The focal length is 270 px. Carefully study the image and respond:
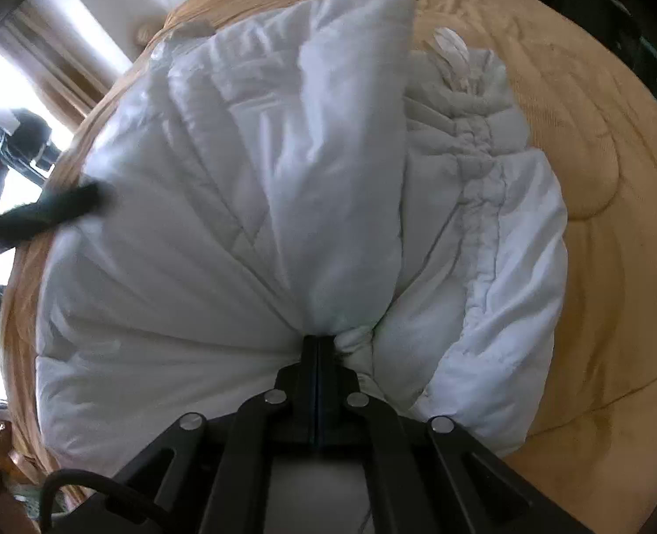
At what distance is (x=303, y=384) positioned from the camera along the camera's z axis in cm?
7.9

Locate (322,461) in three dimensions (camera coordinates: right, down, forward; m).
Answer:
(-0.001, 0.055, 0.062)

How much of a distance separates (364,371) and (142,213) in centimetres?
11.5

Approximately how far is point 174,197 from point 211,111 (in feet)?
0.150

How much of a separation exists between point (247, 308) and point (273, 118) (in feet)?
0.264

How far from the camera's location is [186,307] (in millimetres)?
99

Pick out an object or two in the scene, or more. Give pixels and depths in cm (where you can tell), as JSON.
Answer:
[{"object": "tan bedspread", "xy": [608, 250]}, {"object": "jacket", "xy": [244, 233], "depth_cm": 10.4}, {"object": "white tag", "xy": [450, 48]}]

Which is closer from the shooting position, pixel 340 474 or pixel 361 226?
pixel 340 474

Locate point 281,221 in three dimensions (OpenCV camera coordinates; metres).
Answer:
(-0.017, -0.016, 0.096)

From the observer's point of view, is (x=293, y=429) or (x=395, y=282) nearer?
(x=293, y=429)

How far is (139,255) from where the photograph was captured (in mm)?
94

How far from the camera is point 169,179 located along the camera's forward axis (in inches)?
3.93

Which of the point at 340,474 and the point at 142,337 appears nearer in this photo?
the point at 340,474

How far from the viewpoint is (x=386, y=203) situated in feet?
0.312

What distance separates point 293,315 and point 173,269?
0.175 feet

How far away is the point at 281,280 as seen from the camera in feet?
0.339

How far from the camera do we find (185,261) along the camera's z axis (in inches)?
3.85

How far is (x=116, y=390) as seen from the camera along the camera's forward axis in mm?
84
